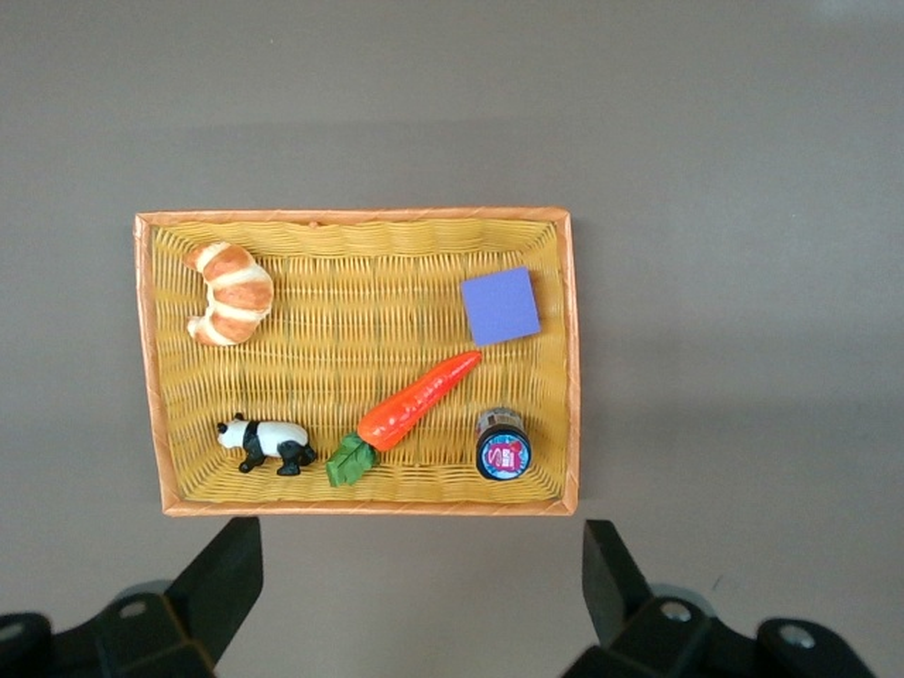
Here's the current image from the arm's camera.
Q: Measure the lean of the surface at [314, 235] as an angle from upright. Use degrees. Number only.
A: 28
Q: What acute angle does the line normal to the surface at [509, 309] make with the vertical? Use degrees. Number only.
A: 2
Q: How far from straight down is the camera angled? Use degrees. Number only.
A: 5
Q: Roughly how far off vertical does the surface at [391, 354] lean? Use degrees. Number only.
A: 89
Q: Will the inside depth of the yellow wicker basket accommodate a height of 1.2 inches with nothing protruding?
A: Yes
